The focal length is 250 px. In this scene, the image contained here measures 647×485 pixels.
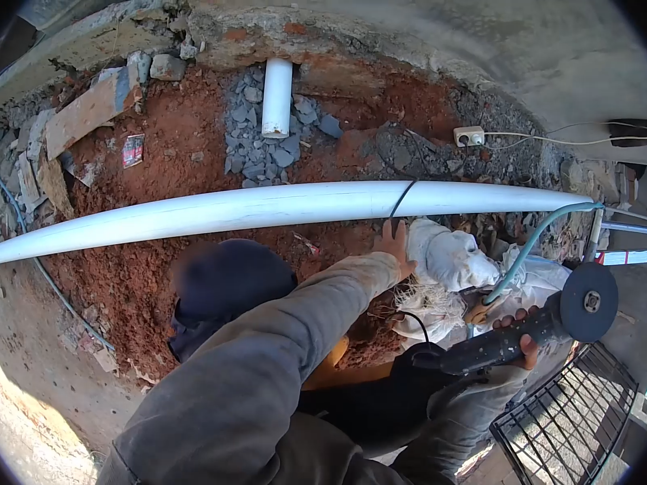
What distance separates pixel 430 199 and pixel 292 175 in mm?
473

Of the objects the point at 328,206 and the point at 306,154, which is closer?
the point at 328,206

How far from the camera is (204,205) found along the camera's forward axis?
1.544 feet

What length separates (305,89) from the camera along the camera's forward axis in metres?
0.80

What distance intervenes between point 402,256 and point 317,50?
605 mm

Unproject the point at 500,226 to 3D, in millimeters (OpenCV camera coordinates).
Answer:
(655, -60, 749)

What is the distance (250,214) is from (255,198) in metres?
0.03

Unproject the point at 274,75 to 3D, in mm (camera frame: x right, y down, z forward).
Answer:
(-153, -534, 651)

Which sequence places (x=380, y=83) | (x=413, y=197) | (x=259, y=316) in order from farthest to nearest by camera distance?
(x=380, y=83) > (x=413, y=197) > (x=259, y=316)

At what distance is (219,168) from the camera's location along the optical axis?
2.344 ft

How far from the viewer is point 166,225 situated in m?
0.47

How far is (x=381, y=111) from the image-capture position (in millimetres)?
882

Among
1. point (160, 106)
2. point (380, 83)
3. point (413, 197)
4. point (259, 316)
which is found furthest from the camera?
point (380, 83)

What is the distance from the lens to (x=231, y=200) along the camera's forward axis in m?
0.48

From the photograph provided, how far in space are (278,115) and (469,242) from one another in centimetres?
64.1

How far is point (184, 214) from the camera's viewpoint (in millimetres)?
467

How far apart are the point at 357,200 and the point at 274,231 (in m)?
0.31

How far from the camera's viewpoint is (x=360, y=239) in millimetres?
721

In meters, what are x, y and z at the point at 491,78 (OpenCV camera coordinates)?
(0.562, -0.549, 0.549)

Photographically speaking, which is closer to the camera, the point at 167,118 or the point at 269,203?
the point at 269,203

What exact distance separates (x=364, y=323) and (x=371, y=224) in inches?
11.71

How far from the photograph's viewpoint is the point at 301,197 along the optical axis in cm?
49.6

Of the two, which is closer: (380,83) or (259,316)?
(259,316)
